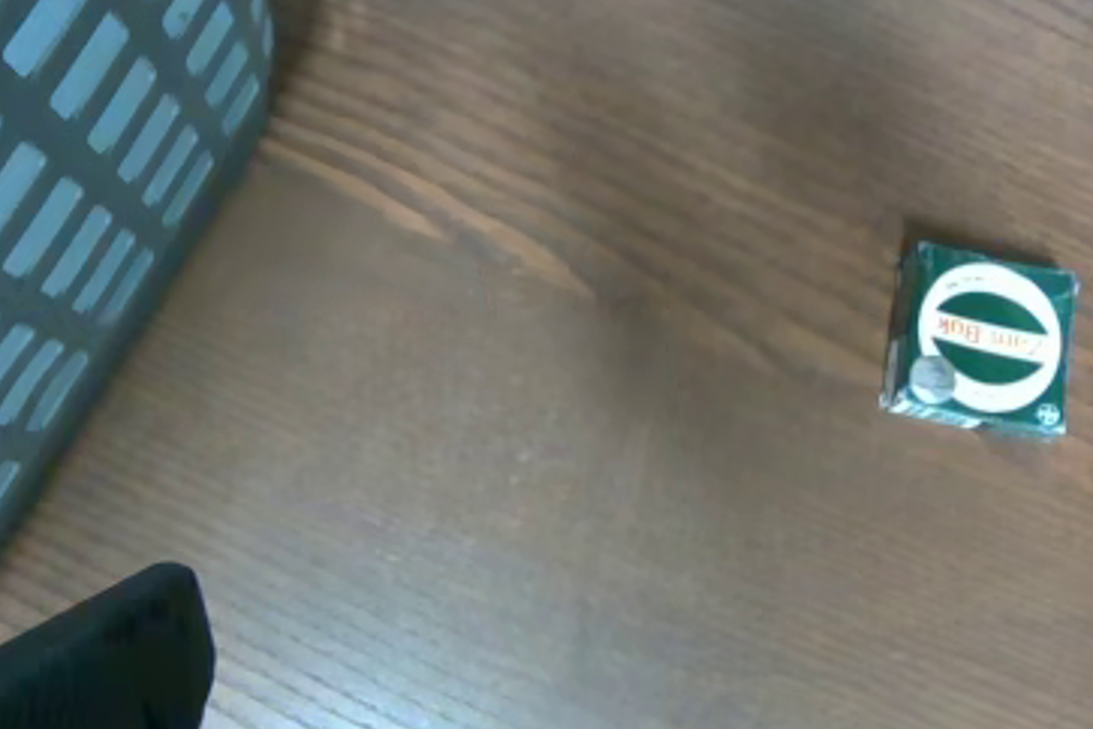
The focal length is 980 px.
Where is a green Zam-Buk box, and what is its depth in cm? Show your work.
Position in the image: (983, 308)
Opposite edges: (894, 328), (1067, 351)
Size in pixels = √((1067 − 894)² + (351 − 328)²) = 175 px
Real size ≈ 6.5 cm
Depth = focal length × real size ÷ size in pixels = 980 × 6.5 ÷ 175 = 36.4 cm
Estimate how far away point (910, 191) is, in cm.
40.7
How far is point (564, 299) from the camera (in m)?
0.377
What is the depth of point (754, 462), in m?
0.368
